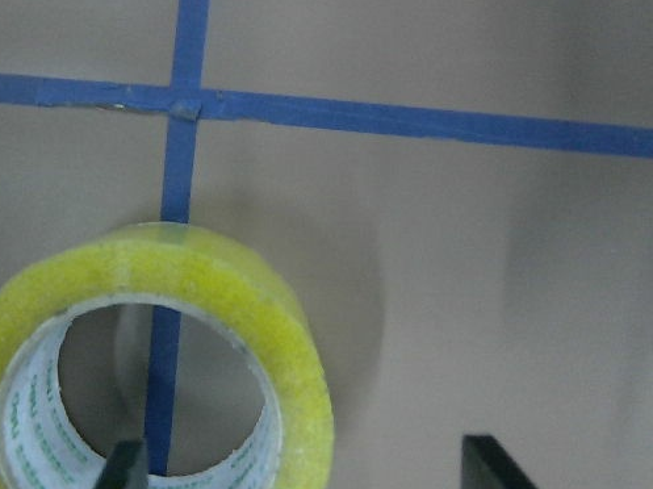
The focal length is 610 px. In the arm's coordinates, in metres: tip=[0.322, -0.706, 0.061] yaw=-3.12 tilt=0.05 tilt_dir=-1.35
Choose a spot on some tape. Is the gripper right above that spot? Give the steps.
Tape: at (21, 464)
Spot straight below the gripper: (299, 445)
Offset right in the picture ≈ -0.081 m
Offset up in the picture ≈ -0.008 m
Picture right, in the arm's axes = (cos(yaw), sin(yaw)) = (cos(-3.12), sin(-3.12)) = (-1.000, -0.022)
Picture up, in the arm's axes = (-sin(yaw), cos(yaw)) = (0.022, -1.000)
Move = offset right × picture right + offset up × picture up = -0.081 × (-1.000, -0.022) + (-0.008) × (0.022, -1.000) = (0.081, 0.010) m
New position = tip + move = (0.322, -0.706) + (0.081, 0.010) = (0.403, -0.696) m
Distance to move = √(0.081² + 0.010²) = 0.082 m
Lined up (within 0.02 m)? 0.082 ≥ 0.02, so no
